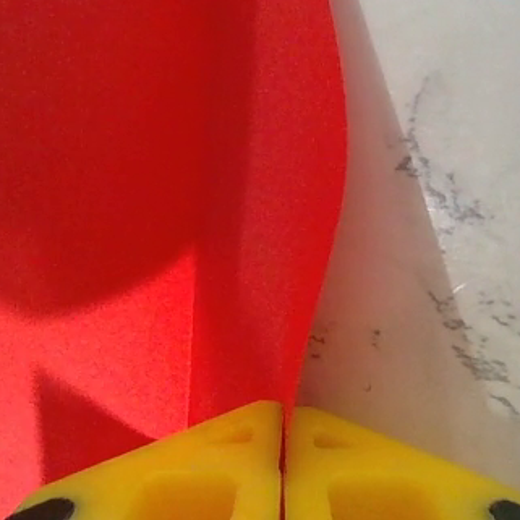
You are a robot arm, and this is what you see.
Which way is the red paper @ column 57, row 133 from the fingertips, left or right, and how far?
Answer:
left: 38 millimeters
How much farther forward along the gripper's axis is the red paper than the fingertips?
Answer:
29 millimeters
Up or down, going by the wrist camera, to point the end effector at the red paper?
Answer:
up
